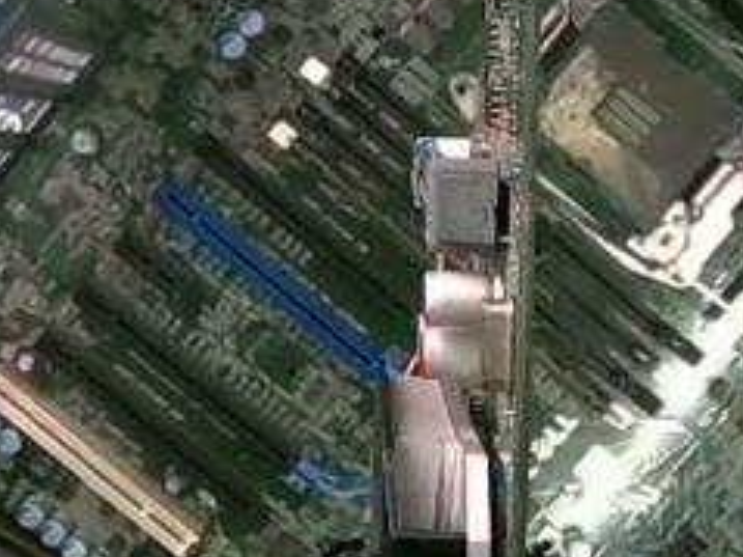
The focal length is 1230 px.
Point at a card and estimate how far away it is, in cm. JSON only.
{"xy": [446, 514], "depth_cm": 13.1}
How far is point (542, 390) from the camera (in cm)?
40.1
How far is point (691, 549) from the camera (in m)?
0.404
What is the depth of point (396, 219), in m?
0.396
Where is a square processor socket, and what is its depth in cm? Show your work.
Pixel: (648, 122)
Edge pixels: (565, 60), (701, 169)
Size in pixels = sqrt((701 - 565)^2 + (169 - 60)^2) = 174 px
Actual size: about 5.7 cm
Depth = focal length * actual size / size in pixels = 1230 * 5.7 / 174 = 40.3 cm
